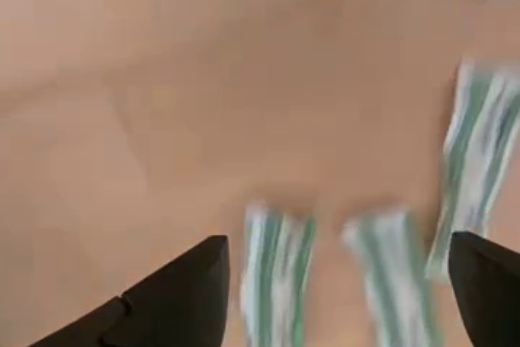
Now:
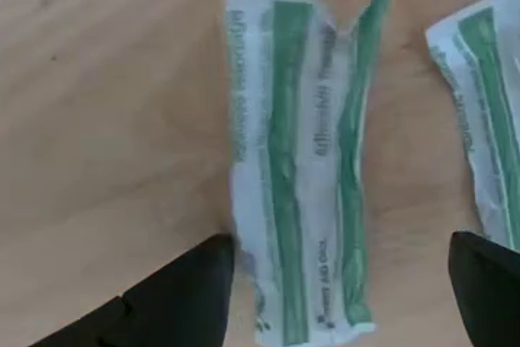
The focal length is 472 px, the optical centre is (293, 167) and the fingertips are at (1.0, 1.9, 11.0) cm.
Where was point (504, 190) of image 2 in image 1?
[383, 302]
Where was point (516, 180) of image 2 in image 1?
[390, 296]
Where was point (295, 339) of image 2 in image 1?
out of view
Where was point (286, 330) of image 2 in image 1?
out of view
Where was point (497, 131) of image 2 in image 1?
[378, 272]
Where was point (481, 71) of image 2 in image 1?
[369, 247]
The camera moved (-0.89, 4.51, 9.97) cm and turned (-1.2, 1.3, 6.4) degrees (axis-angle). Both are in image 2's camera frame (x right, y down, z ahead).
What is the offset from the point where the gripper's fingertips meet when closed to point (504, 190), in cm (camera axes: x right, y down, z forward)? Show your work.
Match in image 1: (383, 302)
Lens distortion: small
Corrected for the turn = (383, 302) rotated by (1.2, -1.3, -6.4) degrees = (385, 281)
Shift in x = 385 - 504 = -119 px
Pixels from centre = 385 - 293 = 92 px
Depth = (focal length * move right - pixels from centre * move ahead) / shift = (472 * (-0.89) - 92 * 9.97) / (-119) = (-420.08 - 917.24) / (-119) = -1337.32 / (-119) = 11.2 cm
Right of the camera = (x - centre x) * depth / focal length = (504 - 293) * 11.2 / 472 = 5.0 cm
Down from the camera = (y - centre y) * depth / focal length = (190 - 167) * 11.2 / 472 = 0.5 cm
Offset = (right, down, depth) - fingertips = (5.0, 0.5, 11.2) - (1.0, 1.9, 11.0) = (4.0, -1.4, 0.2) cm
Between the fingers? maybe
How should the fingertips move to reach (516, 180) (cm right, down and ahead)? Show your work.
Match in image 1: (390, 296)
Lens distortion: small
Corrected for the turn = (390, 296) rotated by (1.2, -1.3, -6.4) degrees = (391, 274)
Shift in x = 391 - 516 = -125 px
Pixels from centre = 391 - 293 = 98 px
Depth = (focal length * move right - pixels from centre * move ahead) / shift = (472 * (-0.89) - 98 * 9.97) / (-125) = (-420.08 - 977.06) / (-125) = -1397.14 / (-125) = 11.2 cm
Right of the camera = (x - centre x) * depth / focal length = (516 - 293) * 11.2 / 472 = 5.3 cm
Down from the camera = (y - centre y) * depth / focal length = (180 - 167) * 11.2 / 472 = 0.3 cm
Offset = (right, down, depth) - fingertips = (5.3, 0.3, 11.2) - (1.0, 1.9, 11.0) = (4.3, -1.6, 0.2) cm
Between the fingers? maybe
